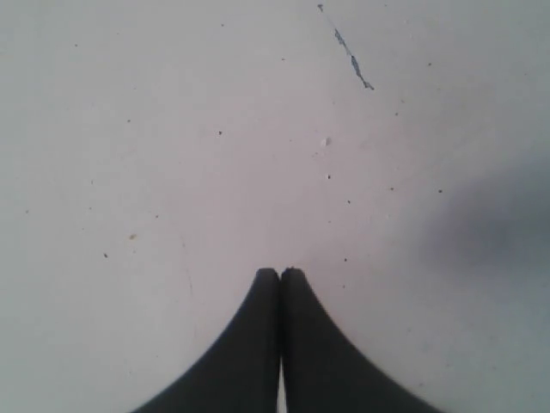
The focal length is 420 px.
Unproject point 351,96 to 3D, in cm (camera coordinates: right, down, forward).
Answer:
(3.3, -3.9, 18.0)

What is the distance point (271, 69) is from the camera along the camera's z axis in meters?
0.191

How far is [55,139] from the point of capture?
7.99 inches

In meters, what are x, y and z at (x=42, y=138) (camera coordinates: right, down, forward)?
(-0.111, -0.024, 0.205)

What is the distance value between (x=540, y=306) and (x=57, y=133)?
0.702 ft

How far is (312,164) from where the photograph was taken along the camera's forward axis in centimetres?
17.6

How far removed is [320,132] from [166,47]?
8.7cm

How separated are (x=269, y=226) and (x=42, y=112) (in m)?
0.128

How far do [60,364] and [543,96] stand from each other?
22.0 centimetres

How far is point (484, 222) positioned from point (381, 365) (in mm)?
65

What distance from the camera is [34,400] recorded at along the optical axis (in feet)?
0.570

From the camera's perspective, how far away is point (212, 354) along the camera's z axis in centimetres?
7.5

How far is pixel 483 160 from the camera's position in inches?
6.45

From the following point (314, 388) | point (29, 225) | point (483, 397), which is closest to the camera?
point (314, 388)

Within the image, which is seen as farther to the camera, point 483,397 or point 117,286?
point 117,286

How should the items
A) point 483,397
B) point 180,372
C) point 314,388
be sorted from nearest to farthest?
1. point 314,388
2. point 483,397
3. point 180,372

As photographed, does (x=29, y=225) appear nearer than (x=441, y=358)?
No

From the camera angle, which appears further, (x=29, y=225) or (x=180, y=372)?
(x=29, y=225)

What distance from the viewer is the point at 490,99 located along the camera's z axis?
0.555 ft

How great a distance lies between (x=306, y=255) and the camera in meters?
0.167

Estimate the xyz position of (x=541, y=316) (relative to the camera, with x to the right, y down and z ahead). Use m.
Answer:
(0.092, 0.044, 0.147)

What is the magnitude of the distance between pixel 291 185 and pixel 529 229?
0.089 meters

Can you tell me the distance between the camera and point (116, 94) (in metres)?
0.203
